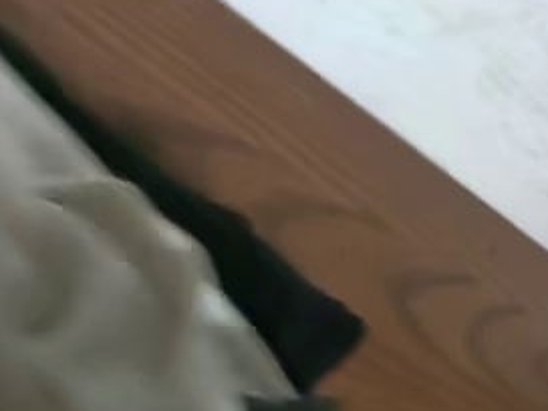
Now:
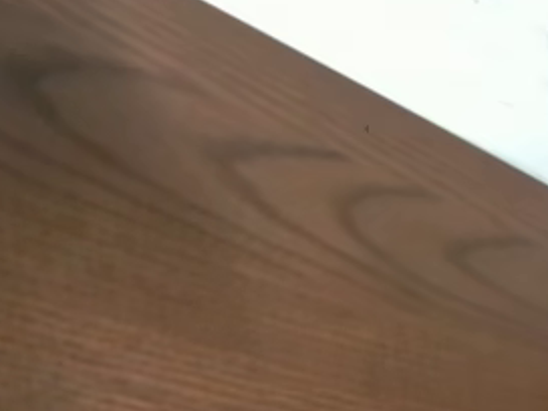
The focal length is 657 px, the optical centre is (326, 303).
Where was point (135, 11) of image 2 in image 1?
[342, 144]
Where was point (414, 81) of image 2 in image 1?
[535, 210]
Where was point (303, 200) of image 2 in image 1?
[448, 329]
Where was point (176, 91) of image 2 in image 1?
[369, 228]
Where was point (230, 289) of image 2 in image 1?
out of view
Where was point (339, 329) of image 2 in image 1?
out of view
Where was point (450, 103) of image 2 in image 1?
out of view
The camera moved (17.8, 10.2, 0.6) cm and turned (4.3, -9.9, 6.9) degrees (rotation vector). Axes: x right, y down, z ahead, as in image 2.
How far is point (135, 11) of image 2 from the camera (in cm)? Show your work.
In image 1: (342, 144)
Lens distortion: small
With the camera's turn undone = (342, 144) rotated by (-4.3, 9.9, -6.9) degrees = (439, 186)
Disparity in x = 439 - 135 = 304 px
Pixels from centre = 439 - 326 = 113 px
Depth = (focal length * move right - pixels from centre * move ahead) / disparity = (657 * 17.8 - 113 * 0.6) / 304 = (11694.6 - 67.8) / 304 = 11626.8 / 304 = 38.2 cm
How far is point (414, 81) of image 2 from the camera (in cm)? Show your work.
In image 1: (535, 210)
Lens distortion: small
With the camera's turn undone = (535, 210) rotated by (-4.3, 9.9, -6.9) degrees = (655, 222)
Disparity in x = 655 - 414 = 241 px
Pixels from centre = 655 - 326 = 329 px
Depth = (focal length * move right - pixels from centre * move ahead) / disparity = (657 * 17.8 - 329 * 0.6) / 241 = (11694.6 - 197.4) / 241 = 11497.2 / 241 = 47.7 cm
